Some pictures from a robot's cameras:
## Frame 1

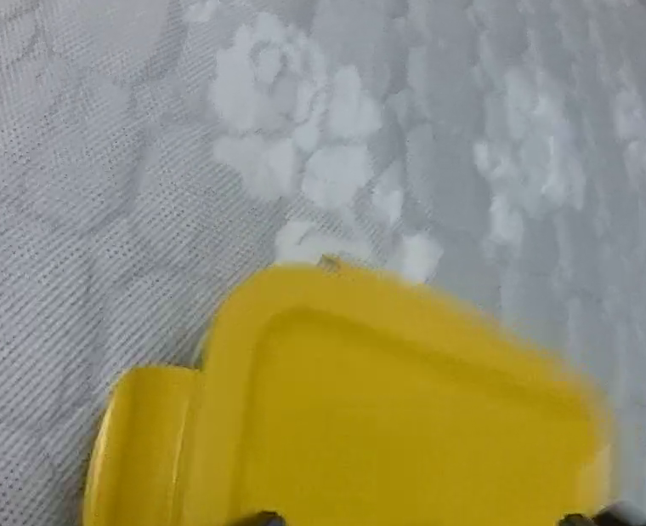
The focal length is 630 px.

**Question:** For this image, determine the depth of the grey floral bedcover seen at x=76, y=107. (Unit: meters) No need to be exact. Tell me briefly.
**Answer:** That's 0.25m.

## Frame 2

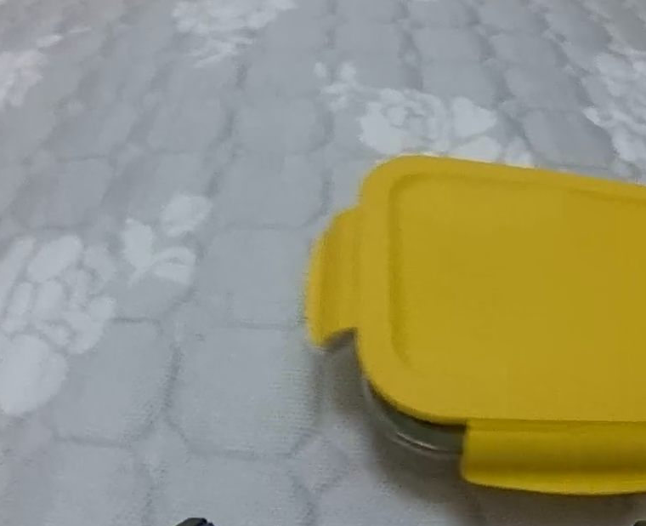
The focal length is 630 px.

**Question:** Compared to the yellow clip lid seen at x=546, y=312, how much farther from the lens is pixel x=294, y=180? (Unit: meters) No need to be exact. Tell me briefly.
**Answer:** Around 0.16m, I think.

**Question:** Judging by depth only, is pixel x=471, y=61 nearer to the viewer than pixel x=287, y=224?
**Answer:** no

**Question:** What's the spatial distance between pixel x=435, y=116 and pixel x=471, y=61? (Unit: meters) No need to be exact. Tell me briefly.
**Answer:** That's roughly 0.10m.

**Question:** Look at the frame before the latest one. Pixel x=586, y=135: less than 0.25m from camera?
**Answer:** no

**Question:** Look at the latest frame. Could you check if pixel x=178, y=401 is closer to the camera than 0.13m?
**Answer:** no

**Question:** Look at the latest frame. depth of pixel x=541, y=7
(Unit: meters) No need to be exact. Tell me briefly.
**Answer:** About 0.64m.

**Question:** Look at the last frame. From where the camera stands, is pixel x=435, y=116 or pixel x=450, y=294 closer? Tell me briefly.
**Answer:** Pixel x=450, y=294, it seems.

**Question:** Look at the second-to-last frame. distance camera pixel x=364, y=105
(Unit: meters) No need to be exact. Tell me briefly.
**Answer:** Pixel x=364, y=105 sits about 0.35m away.

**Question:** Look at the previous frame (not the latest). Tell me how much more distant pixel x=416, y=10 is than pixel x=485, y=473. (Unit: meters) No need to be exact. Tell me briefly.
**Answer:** 0.24m more distance.

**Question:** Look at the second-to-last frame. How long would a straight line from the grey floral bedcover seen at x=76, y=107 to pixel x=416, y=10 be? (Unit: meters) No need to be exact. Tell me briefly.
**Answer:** 0.27m or so.

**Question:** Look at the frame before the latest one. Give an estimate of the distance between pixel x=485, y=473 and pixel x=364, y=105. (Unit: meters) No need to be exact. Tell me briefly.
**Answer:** 0.23m or so.

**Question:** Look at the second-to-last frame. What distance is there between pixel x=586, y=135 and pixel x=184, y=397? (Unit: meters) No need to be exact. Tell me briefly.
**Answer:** About 0.49m, straight-line.

